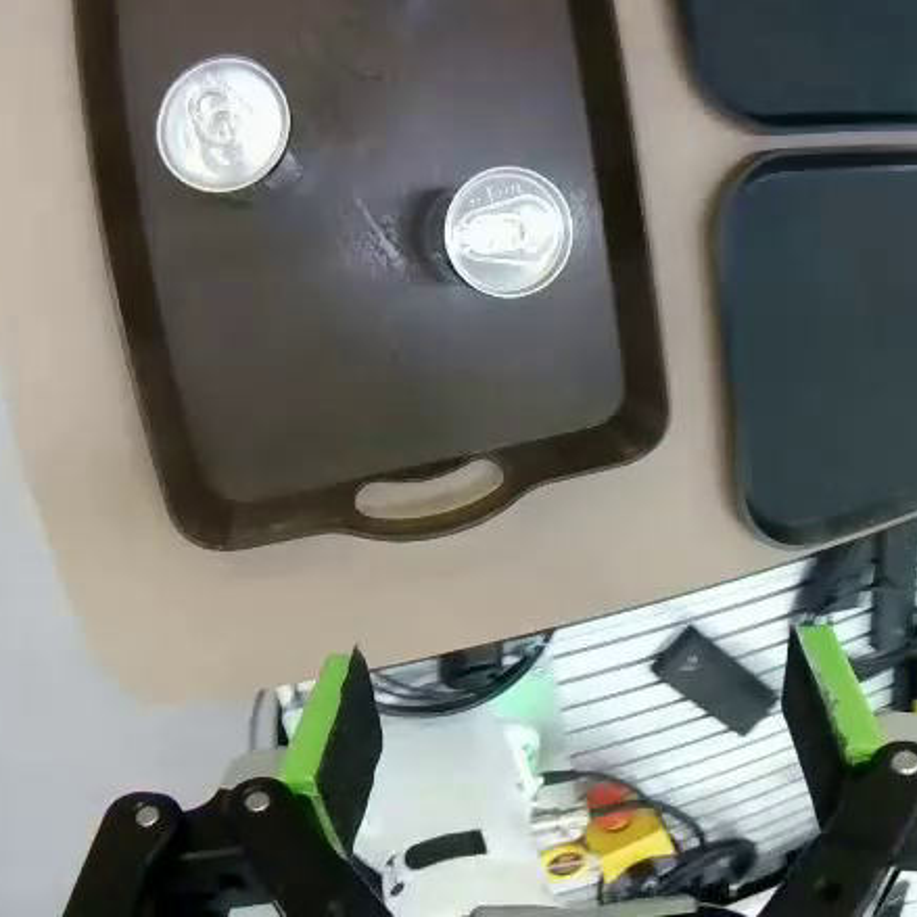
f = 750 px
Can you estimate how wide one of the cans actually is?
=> 5.2 cm.
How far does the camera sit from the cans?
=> 28.6 cm.
